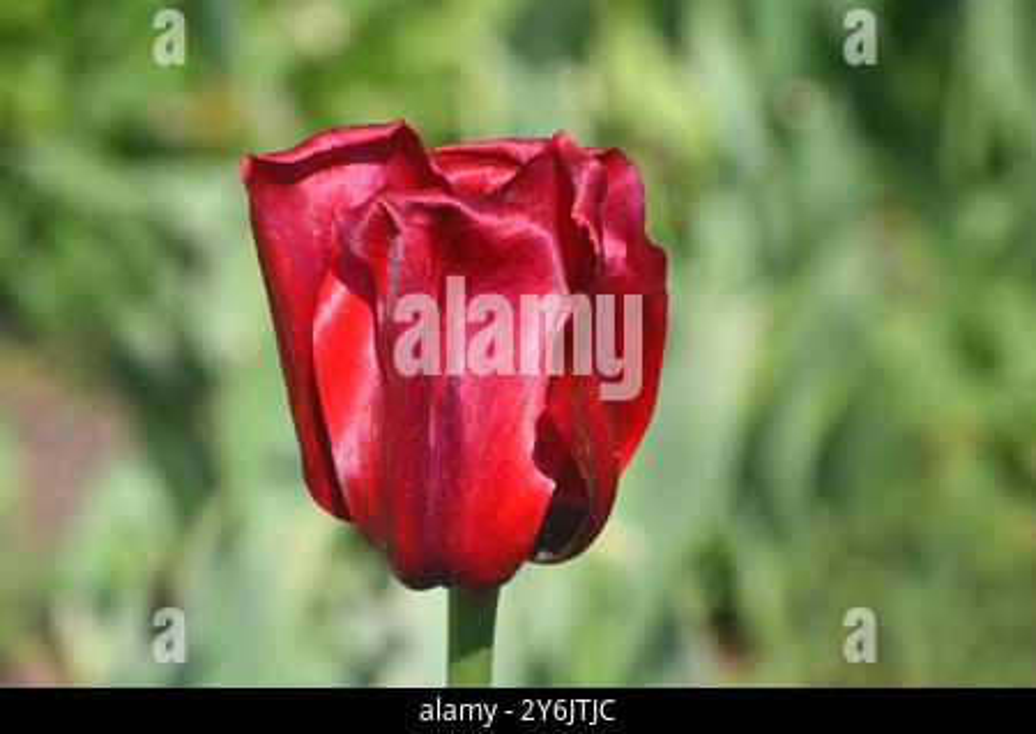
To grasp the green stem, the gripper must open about 0.6 cm.
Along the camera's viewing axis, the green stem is 46.9 cm out.
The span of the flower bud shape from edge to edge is 5.4 cm.
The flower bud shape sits 45.3 cm from the camera.
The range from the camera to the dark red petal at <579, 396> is 45.8 cm.
